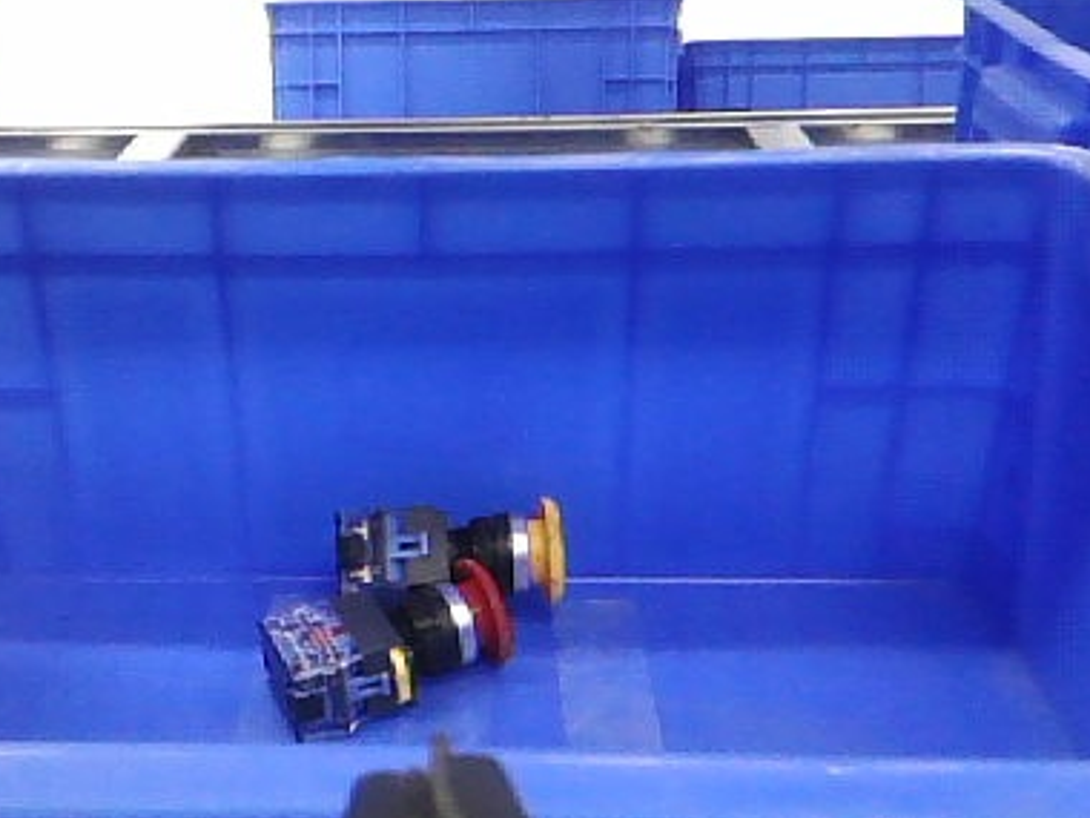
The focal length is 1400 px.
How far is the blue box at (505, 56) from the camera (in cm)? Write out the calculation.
Physical span ≈ 36.9 cm
Opposite edges: (275, 62), (679, 53)
Span in the image = √((679 - 275)² + (62 - 53)²) = 404 px
Distance from the camera = focal length · physical span / span in the image = 1400 · 36.9 / 404 = 127.9 cm
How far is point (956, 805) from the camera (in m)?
0.177
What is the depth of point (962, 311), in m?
0.451
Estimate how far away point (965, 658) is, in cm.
45.5
